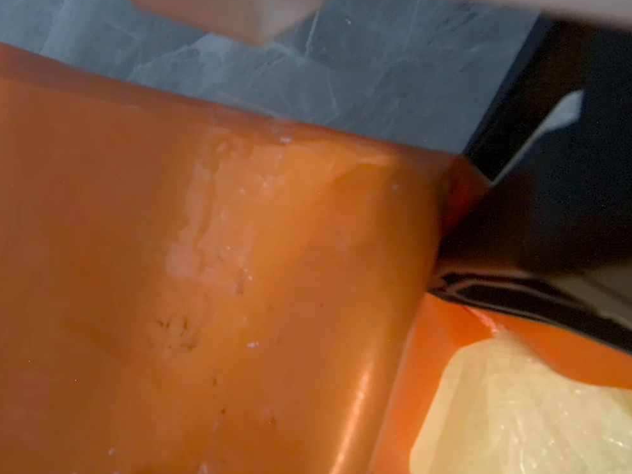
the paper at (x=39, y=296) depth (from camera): 10 cm
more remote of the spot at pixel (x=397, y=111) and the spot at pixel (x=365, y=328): the spot at pixel (x=397, y=111)
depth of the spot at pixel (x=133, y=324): 10 cm
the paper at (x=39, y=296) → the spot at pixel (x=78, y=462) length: 4 cm
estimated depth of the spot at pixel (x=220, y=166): 11 cm
